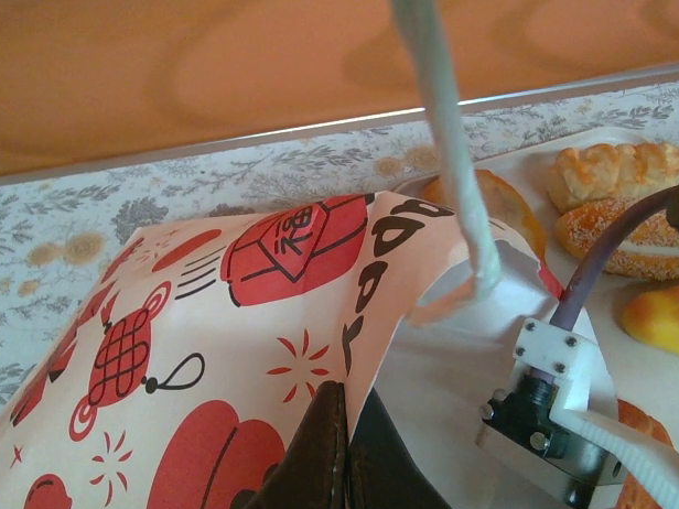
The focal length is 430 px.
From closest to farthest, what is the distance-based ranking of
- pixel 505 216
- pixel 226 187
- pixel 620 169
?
1. pixel 505 216
2. pixel 620 169
3. pixel 226 187

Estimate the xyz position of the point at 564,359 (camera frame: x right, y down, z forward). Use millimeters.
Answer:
(71, 33, 135)

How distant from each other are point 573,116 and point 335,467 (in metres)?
0.515

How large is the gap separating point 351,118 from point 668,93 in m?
0.357

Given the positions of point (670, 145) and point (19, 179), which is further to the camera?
point (19, 179)

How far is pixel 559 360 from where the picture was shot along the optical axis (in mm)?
136

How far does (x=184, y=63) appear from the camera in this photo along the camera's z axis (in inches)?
17.59

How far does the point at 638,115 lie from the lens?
0.461 m

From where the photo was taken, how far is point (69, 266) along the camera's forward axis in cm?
40.9

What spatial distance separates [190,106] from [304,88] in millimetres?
132

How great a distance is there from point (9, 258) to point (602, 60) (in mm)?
689

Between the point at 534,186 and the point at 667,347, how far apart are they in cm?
17.6

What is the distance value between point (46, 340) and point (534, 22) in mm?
574

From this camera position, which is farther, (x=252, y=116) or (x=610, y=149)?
(x=252, y=116)

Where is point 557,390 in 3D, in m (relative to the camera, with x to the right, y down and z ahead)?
(0.069, 0.043, 0.136)

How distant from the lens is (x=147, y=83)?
1.504ft

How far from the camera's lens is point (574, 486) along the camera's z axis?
0.129 m

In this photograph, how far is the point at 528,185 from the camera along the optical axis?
413 mm

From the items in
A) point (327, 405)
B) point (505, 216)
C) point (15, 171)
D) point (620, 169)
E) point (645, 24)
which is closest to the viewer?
point (327, 405)

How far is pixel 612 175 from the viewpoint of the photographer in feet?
1.173

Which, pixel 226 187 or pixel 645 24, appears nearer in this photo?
pixel 226 187

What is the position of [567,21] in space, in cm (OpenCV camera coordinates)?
(24.9, -25.5, 46.7)

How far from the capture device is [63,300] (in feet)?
1.270
